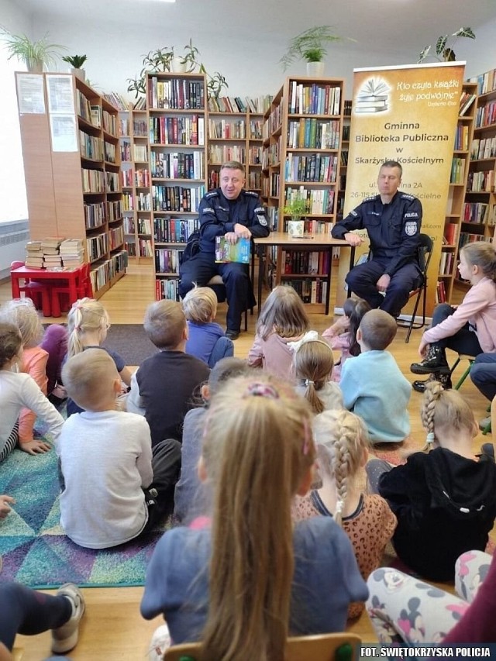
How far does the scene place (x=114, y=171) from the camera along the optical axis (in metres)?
6.36

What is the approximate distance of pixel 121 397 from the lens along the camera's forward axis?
2.17m

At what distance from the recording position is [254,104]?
6668 mm

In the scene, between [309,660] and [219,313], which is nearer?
[309,660]

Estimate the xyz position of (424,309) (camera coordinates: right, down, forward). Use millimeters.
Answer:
(1537, -182, 3975)

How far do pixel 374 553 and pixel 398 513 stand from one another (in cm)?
19

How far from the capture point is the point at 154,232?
480 centimetres

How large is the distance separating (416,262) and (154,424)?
285 centimetres

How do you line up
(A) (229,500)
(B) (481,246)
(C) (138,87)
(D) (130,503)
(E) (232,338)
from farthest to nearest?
(C) (138,87) > (E) (232,338) > (B) (481,246) > (D) (130,503) > (A) (229,500)

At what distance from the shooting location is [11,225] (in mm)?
5594

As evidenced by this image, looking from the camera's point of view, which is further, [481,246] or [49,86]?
[49,86]

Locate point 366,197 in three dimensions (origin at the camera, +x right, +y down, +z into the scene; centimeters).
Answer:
(113, -125, 432)

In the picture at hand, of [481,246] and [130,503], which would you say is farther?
[481,246]

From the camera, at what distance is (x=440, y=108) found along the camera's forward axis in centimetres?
401

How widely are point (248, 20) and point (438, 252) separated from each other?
161 inches

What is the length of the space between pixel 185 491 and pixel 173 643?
31.3 inches

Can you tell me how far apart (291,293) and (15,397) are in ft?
4.41

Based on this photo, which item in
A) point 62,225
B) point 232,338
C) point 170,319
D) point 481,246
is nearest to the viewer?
point 170,319

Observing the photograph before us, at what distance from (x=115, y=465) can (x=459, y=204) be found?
16.3 ft

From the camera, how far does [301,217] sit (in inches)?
191

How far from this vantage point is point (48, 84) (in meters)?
4.14

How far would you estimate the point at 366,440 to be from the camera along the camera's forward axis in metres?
1.28

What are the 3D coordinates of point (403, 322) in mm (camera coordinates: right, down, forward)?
(1484, -74, 4355)
